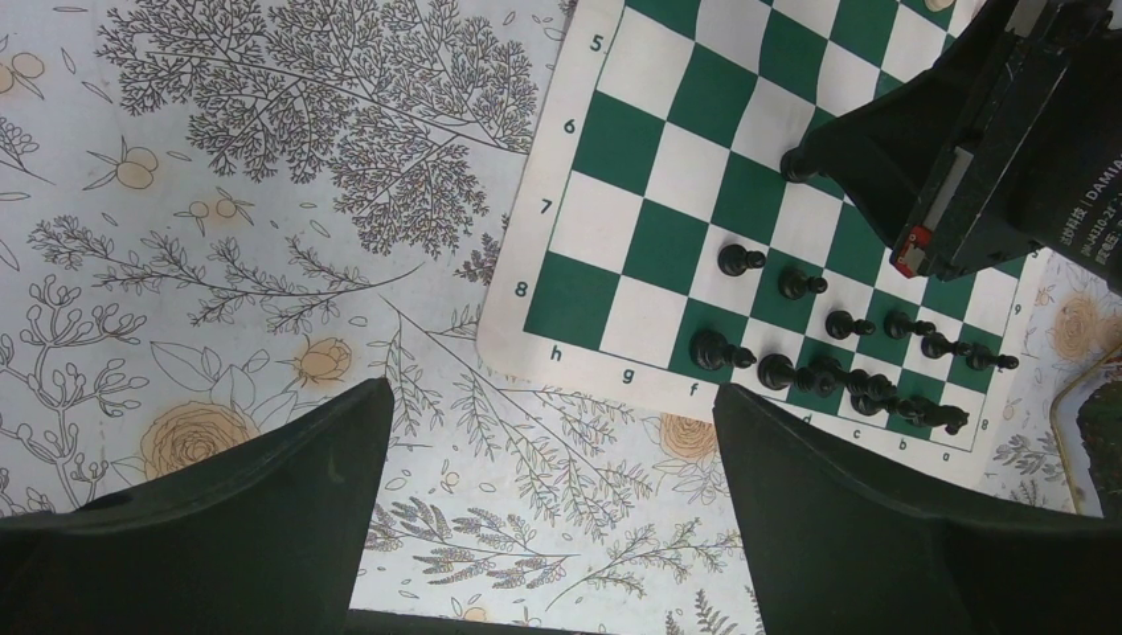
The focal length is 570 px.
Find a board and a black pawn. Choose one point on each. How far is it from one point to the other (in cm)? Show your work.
Board: at (695, 85), depth ≈ 26.5 cm
Black pawn: at (737, 258), depth ≈ 27.4 cm
Difference in the image plane ≈ 8.3 cm
Depth difference = 27.4 − 26.5 = 0.9 cm
Straight-line distance = √(difference in the image plane² + depth difference²) = √(8.3² + 0.9²) = 8.3 cm
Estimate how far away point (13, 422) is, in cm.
19.6
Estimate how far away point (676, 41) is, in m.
0.26
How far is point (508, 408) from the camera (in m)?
0.25
